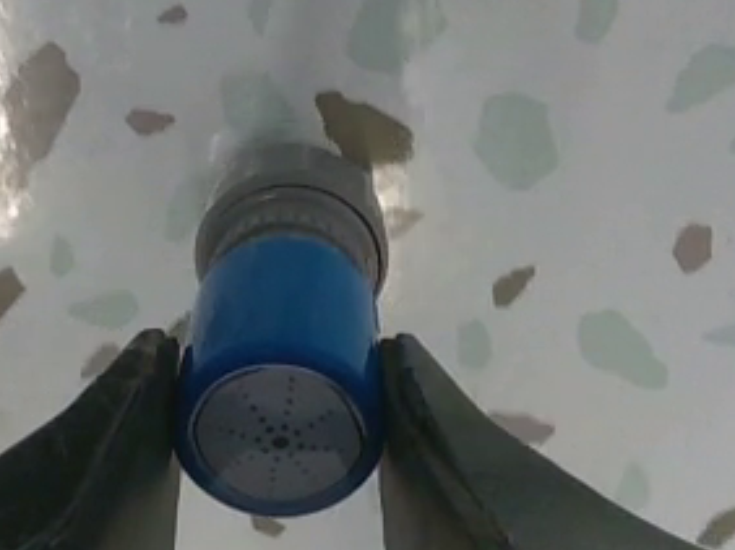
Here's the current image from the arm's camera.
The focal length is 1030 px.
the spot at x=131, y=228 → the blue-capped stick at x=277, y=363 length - 7.8 centimeters
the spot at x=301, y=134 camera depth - 18.6 centimeters
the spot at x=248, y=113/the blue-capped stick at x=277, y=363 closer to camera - The blue-capped stick at x=277, y=363
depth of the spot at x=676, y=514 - 23.5 centimeters
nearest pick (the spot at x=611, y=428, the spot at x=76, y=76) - The spot at x=76, y=76
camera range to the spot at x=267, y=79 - 18.1 centimeters
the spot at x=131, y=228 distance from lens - 19.2 centimeters
